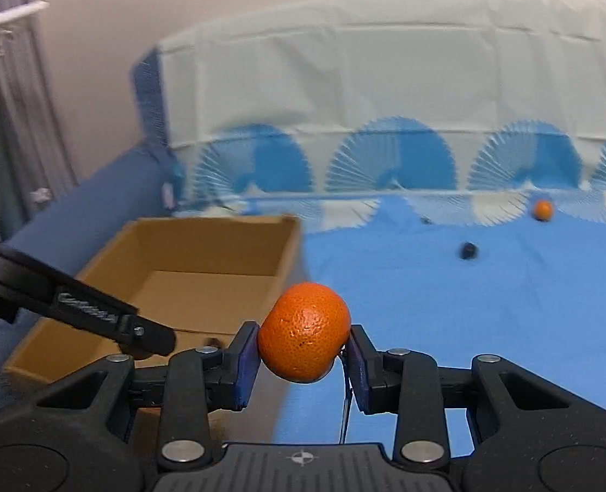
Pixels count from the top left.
1. Report the depth value at the point at 375,187. Tell me briefly.
Estimated at 0.822 metres.
2. What depth would a depth sensor at the camera report for the point at 580,363? Tell me briefly.
About 0.393 metres.
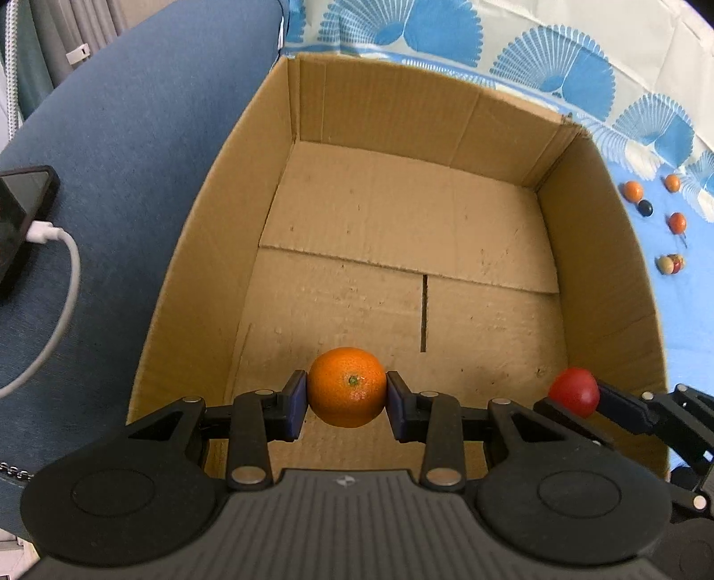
3. Report the depth value at the point at 416,239. Tell me briefly.
Estimated at 0.267 metres.
4. What depth would a depth sensor at the camera report for the point at 548,297? Tell me briefly.
About 0.255 metres.
